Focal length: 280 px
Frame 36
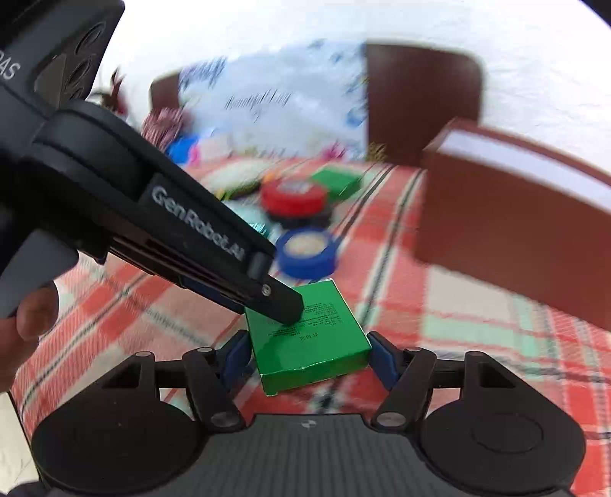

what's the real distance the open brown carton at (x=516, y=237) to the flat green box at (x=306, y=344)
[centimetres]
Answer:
17 centimeters
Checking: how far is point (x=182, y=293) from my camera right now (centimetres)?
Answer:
21 centimeters
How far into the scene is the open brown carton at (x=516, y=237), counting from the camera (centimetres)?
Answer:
17 centimeters
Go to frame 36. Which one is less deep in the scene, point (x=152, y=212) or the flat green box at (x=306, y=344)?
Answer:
point (x=152, y=212)
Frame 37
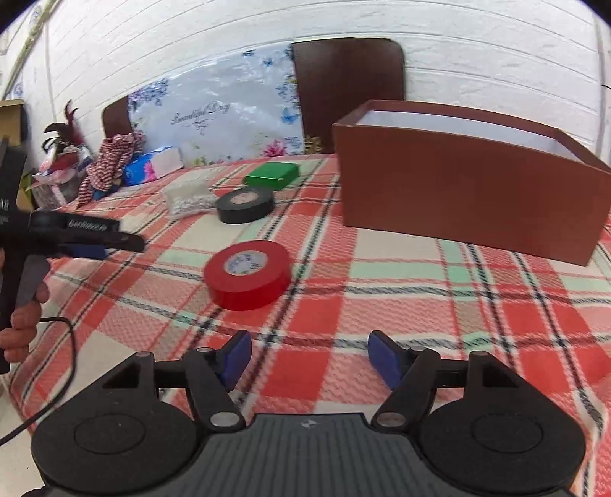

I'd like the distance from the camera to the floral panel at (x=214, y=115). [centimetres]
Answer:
54 centimeters
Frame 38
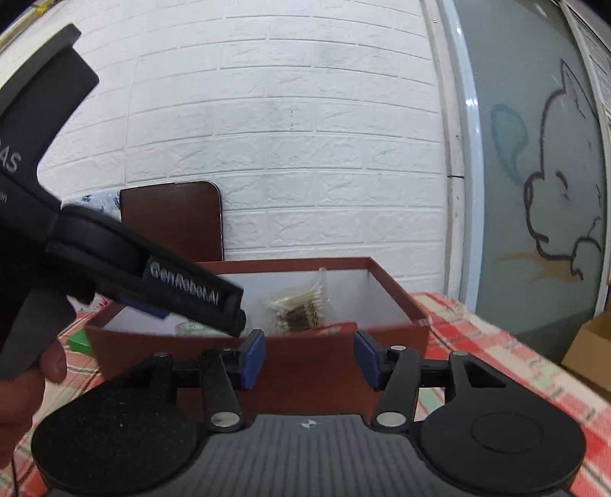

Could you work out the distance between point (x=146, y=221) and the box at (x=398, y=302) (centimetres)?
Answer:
48 centimeters
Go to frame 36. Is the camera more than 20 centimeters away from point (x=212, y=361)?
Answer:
no
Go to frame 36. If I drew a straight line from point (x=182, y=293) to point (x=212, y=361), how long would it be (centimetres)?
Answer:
14 centimeters
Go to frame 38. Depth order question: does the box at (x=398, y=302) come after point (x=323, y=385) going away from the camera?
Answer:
yes
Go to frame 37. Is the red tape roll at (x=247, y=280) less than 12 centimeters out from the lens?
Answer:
no
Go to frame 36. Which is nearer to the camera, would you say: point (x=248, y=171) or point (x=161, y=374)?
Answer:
point (x=161, y=374)
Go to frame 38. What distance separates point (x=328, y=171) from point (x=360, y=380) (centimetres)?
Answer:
43 centimeters
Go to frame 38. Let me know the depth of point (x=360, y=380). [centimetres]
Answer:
22 centimeters
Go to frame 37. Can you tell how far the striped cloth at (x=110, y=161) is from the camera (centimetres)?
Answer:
53 centimeters
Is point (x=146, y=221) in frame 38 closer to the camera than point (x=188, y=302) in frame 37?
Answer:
no
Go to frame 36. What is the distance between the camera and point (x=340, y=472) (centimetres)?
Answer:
4 centimeters
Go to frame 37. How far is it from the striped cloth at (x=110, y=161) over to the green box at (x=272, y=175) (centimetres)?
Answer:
47 centimeters
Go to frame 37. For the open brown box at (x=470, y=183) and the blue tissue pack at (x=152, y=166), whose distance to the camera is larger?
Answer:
the blue tissue pack
